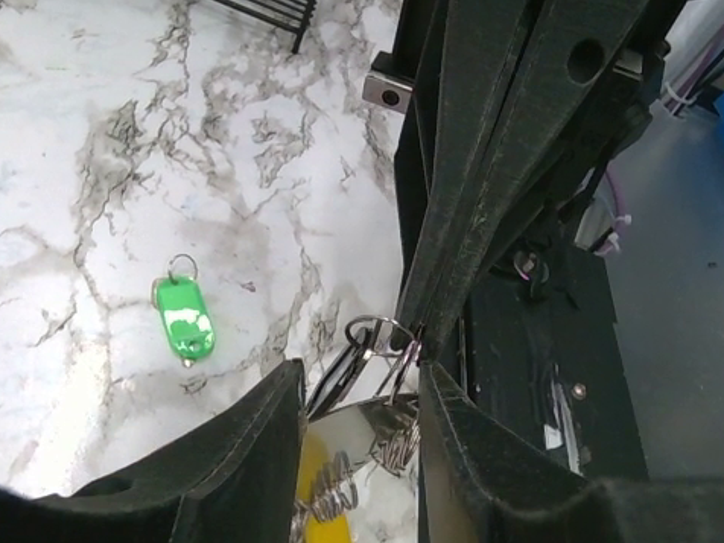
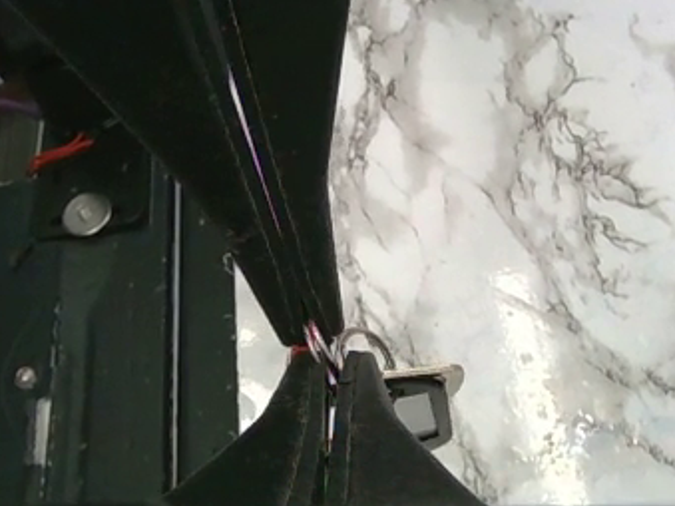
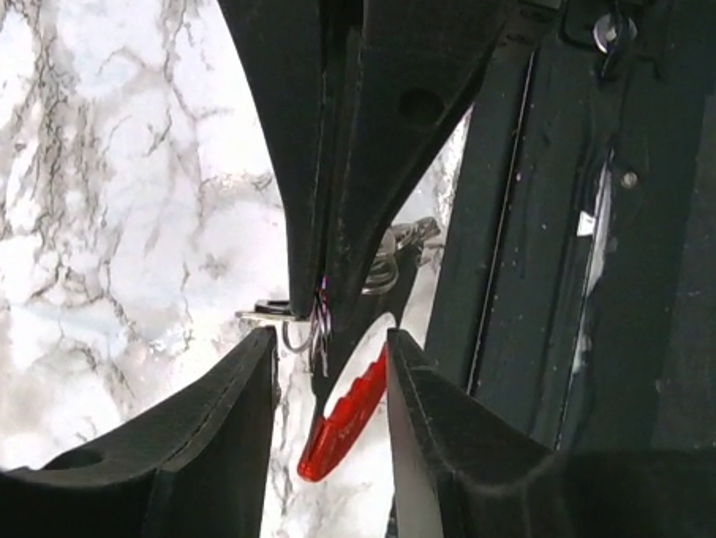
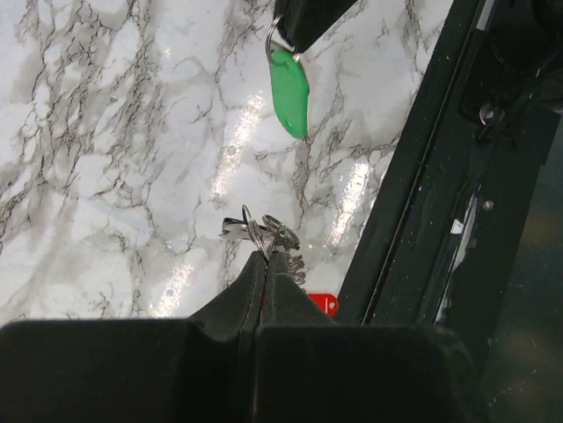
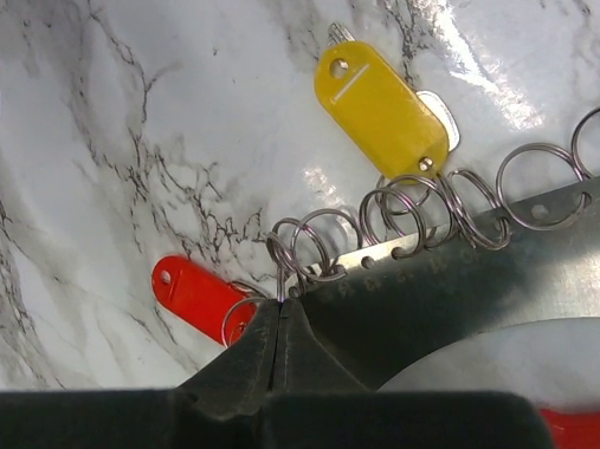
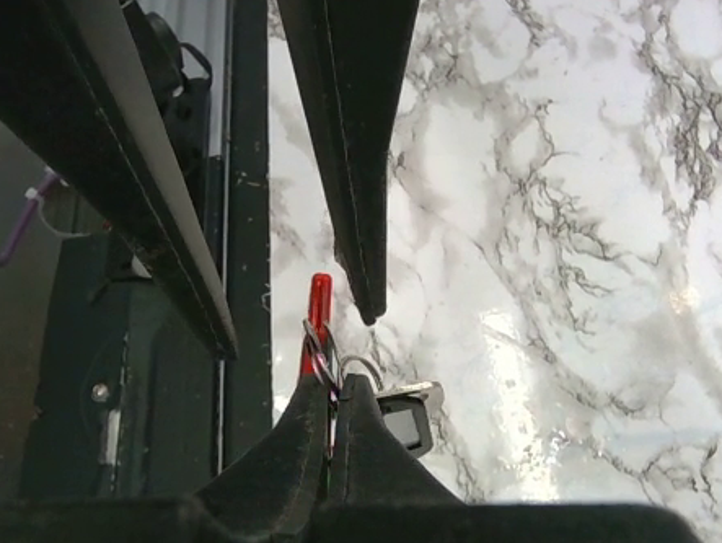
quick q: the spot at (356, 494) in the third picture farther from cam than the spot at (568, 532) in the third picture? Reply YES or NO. YES
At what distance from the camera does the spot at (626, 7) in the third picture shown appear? Roughly 0.409 meters
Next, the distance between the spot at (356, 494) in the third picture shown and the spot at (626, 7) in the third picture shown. Roughly 0.366 meters
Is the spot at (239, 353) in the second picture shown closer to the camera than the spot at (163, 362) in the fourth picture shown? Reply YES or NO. NO
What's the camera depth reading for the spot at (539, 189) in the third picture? Roughly 0.413 meters
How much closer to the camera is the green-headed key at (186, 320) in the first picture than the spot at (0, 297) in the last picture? 0.165 meters
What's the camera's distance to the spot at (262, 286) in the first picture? Roughly 0.346 meters
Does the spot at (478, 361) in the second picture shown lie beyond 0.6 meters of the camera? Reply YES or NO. NO
